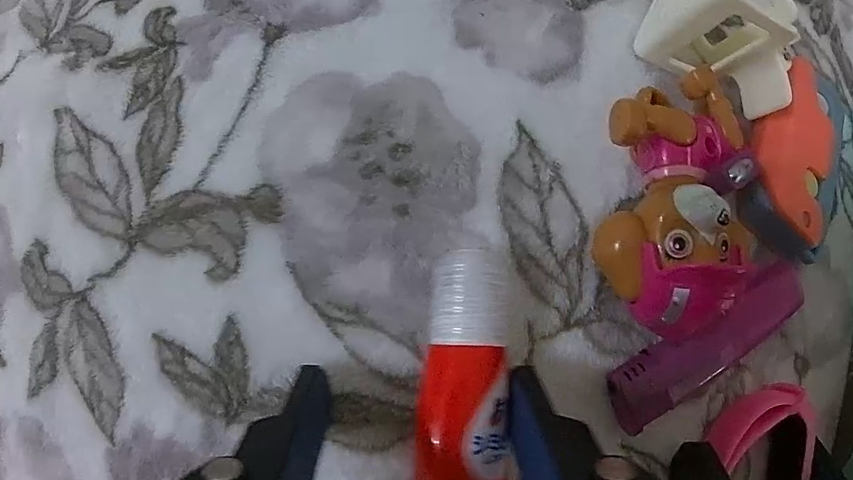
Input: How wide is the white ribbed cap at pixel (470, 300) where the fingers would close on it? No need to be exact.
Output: 2 cm
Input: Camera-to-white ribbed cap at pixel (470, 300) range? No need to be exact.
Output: 12 cm
